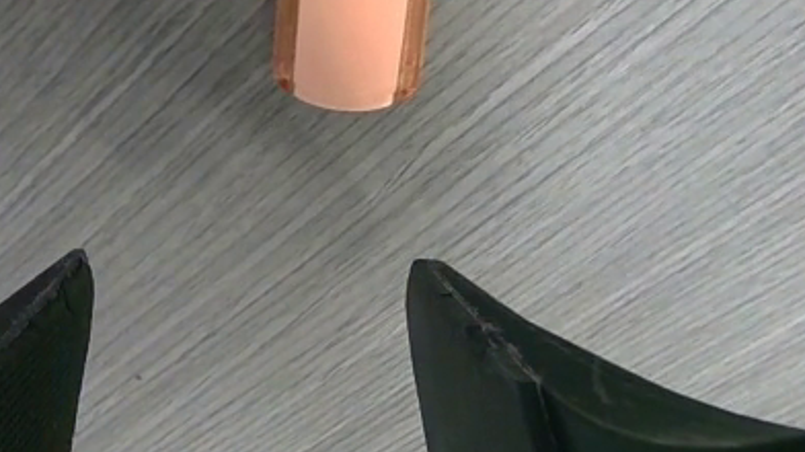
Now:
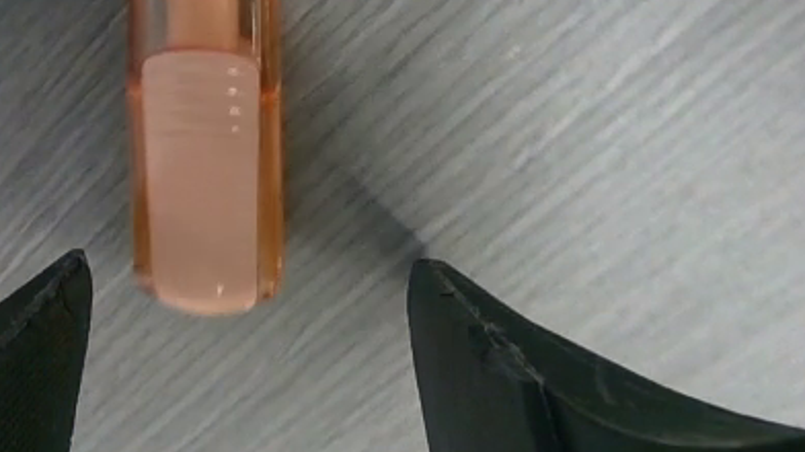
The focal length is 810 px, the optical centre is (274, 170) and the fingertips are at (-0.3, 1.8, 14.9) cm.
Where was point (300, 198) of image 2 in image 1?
[441, 2]
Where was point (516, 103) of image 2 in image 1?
out of view
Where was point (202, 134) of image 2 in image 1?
out of view
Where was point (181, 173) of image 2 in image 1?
out of view
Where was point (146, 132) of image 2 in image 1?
out of view
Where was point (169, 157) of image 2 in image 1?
out of view
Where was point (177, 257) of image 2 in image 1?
[320, 50]
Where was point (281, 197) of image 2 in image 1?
out of view
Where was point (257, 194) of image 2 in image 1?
out of view
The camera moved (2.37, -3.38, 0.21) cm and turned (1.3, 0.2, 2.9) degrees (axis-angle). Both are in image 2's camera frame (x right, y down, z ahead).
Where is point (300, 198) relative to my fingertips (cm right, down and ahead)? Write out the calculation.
Match in image 1: (441, 2)
Lens distortion: small
Without the rotation = (441, 2) rotated by (-1.3, -0.2, -2.9) degrees = (429, 13)
Shift in y = 13 - 198 = -185 px
Pixels from centre = 13 - 170 = -157 px
Depth = (focal length · move down - pixels from centre · move ahead) / shift = (810 · (-3.38) - (-157) · 0.21) / (-185) = (-2737.8 - (-32.97)) / (-185) = -2704.83 / (-185) = 14.6 cm
Right of the camera = (x - centre x) · depth / focal length = (300 - 274) · 14.6 / 810 = 0.5 cm
Down from the camera = (y - centre y) · depth / focal length = (198 - 170) · 14.6 / 810 = 0.5 cm
From the fingertips = (right, down, depth) - fingertips = (0.5, 0.5, 14.6) - (-0.3, 1.8, 14.9) = (0.8, -1.3, -0.3) cm
Is that point where the fingertips would close? maybe
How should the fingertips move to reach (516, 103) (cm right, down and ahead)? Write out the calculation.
Match in image 1: out of view, so can't triangulate
Depth ≈ 13.8 cm
Right of the camera = (x - centre x) · depth / focal length = (516 - 274) · 13.8 / 810 = 4.1 cm
Down from the camera = (y - centre y) · depth / focal length = (103 - 170) · 13.8 / 810 = -1.1 cm
From the fingertips = (right, down, depth) - fingertips = (4.1, -1.1, 13.8) - (-0.3, 1.8, 14.9) = (4.4, -2.9, -1.1) cm
Is that point where the fingertips would close? no
